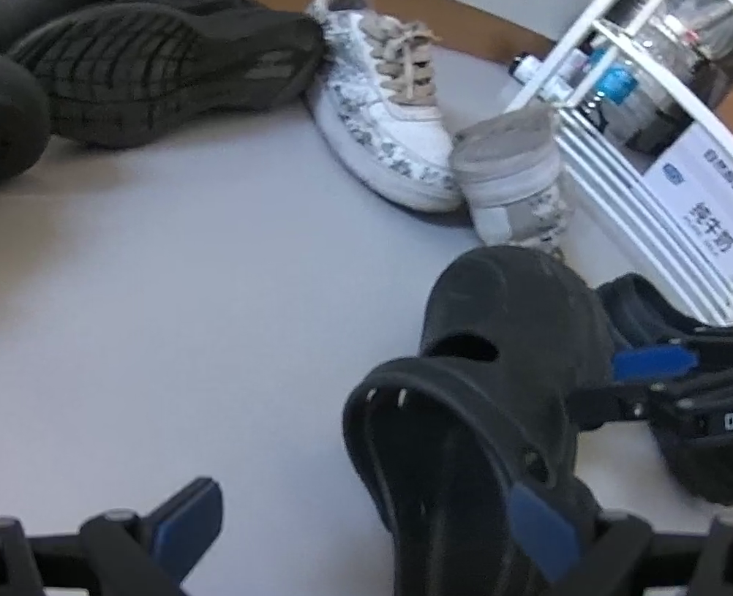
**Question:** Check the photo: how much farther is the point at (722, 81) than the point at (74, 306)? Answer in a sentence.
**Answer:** The range offset of the point at (722, 81) beyond the point at (74, 306) is 23.9 inches.

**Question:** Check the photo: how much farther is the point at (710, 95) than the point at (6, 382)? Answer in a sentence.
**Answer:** The range offset of the point at (710, 95) beyond the point at (6, 382) is 26.7 inches.

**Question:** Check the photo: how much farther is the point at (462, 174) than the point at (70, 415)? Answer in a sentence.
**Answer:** The range offset of the point at (462, 174) beyond the point at (70, 415) is 6.2 inches.

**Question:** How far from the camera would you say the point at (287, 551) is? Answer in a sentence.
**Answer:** The camera depth at the point at (287, 551) is 10.0 inches.

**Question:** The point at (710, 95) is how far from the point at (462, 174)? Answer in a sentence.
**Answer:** The direct distance between the point at (462, 174) and the point at (710, 95) works out to 35.2 inches.

